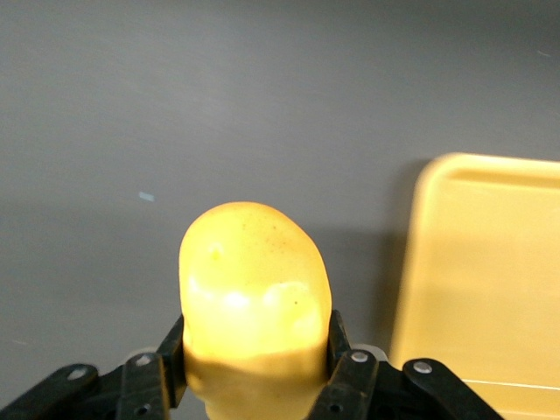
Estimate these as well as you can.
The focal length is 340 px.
Q1. What's the depth to the potato at (252, 271)?
A1. The potato at (252, 271) sits about 4.8 inches away.

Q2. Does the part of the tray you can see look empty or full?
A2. The part of the tray I can see looks empty.

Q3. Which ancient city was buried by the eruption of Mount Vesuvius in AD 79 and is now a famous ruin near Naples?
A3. Pompeii was buried by that eruption.

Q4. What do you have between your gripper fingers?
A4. A rounded yellow object that looks like a potato

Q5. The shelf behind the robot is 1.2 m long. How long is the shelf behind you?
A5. The shelf behind me is 1.2 m long.

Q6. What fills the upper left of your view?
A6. A plain grey surface

Q7. how far is it the spot at pixel (345, 296) to the potato at (252, 271)
A7. It's about 10.0 inches.

Q8. Is the spot at pixel (213, 312) or the spot at pixel (44, 278) the nearer one?
A8. I'd say the spot at pixel (213, 312).

